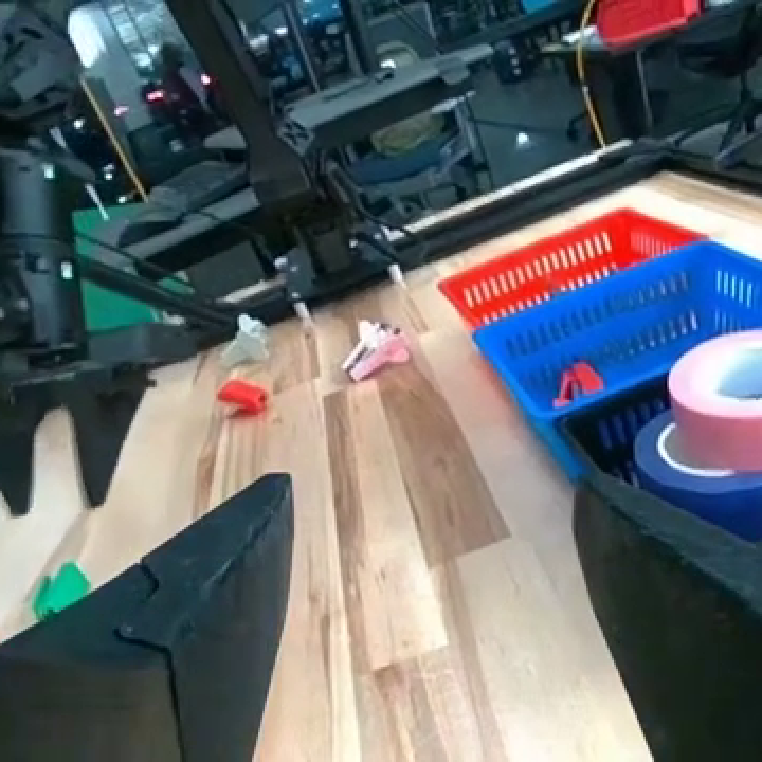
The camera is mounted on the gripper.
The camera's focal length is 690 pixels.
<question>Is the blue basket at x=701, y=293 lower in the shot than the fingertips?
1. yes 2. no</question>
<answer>2</answer>
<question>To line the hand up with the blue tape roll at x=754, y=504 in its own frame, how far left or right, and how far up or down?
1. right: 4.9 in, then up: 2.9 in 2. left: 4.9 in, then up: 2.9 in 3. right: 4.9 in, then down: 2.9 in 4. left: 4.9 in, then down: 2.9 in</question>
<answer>3</answer>
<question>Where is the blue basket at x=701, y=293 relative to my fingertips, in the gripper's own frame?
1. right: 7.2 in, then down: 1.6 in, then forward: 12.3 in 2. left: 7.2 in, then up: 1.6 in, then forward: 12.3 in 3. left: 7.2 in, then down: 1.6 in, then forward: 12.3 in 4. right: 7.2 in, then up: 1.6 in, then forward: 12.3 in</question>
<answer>1</answer>
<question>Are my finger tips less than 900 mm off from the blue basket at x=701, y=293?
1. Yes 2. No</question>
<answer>1</answer>
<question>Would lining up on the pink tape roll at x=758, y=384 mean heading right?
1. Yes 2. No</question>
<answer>1</answer>
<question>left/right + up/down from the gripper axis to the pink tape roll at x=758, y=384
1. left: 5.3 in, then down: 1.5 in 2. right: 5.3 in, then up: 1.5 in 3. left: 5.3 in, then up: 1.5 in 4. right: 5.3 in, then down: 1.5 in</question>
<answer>4</answer>
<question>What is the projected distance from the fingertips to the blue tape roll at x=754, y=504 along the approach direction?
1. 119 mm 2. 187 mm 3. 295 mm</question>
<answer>1</answer>
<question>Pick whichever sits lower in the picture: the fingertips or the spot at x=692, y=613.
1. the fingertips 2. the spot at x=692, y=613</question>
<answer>2</answer>
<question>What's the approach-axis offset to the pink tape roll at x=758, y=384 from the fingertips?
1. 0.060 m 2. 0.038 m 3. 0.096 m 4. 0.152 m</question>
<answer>4</answer>
